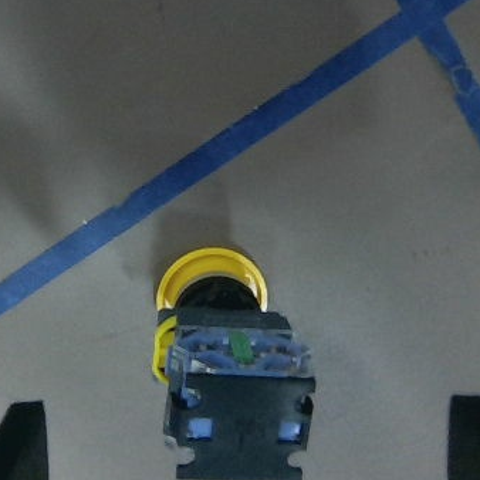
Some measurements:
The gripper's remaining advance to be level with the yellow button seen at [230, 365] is 0.5cm.
